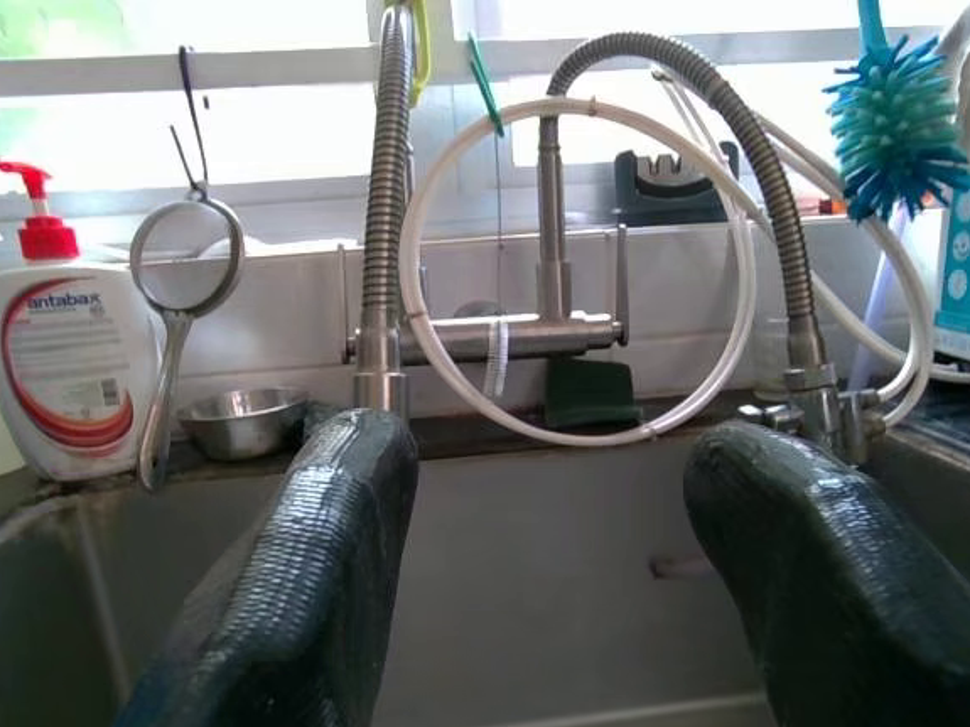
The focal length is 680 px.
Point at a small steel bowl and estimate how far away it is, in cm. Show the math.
Location: (247, 420)
Edge pixels: (185, 429), (304, 421)
Size in the image = √((304 - 185)² + (429 - 421)²) = 119 px
True size ≈ 7.3 cm
Depth = focal length × true size / size in the image = 680 × 7.3 / 119 = 41.7 cm
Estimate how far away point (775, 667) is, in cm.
7.9
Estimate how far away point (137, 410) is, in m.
0.42
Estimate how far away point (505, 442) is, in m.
0.45
